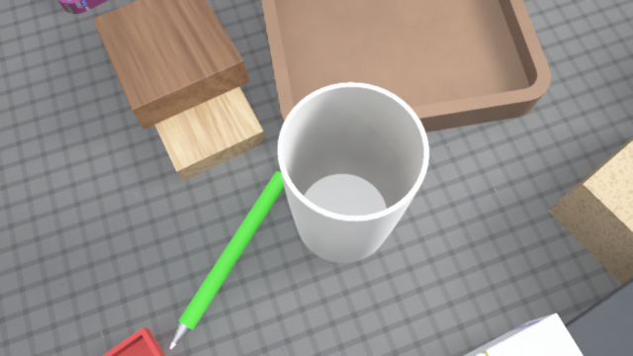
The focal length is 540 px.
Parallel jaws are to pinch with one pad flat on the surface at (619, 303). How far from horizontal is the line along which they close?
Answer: 48 deg
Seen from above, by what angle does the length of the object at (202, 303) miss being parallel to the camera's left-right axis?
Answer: 60 deg
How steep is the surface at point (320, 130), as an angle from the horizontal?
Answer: 88 deg
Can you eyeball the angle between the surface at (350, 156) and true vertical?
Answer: 3 deg
